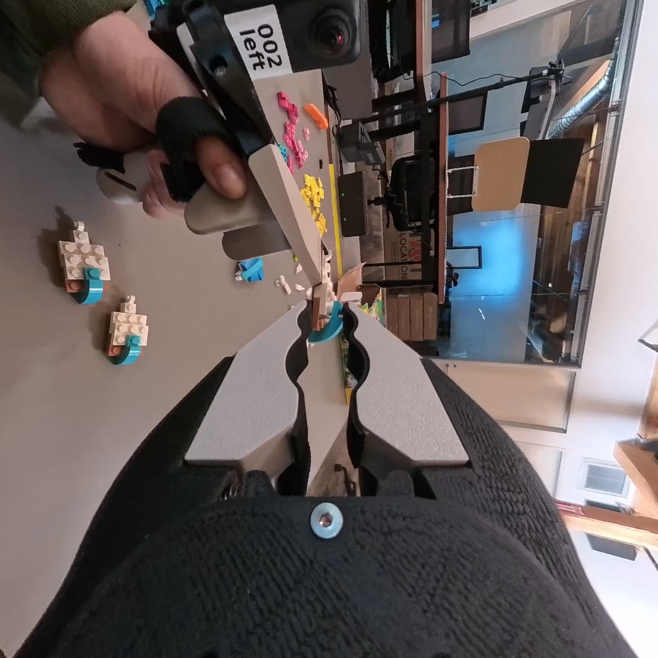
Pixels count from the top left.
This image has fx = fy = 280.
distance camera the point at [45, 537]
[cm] About 17.4 cm from the camera.
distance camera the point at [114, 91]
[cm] About 13.4 cm from the camera.
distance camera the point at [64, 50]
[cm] About 12.8 cm from the camera.
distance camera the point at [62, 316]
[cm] About 18.0 cm from the camera.
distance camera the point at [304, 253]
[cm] About 13.2 cm from the camera.
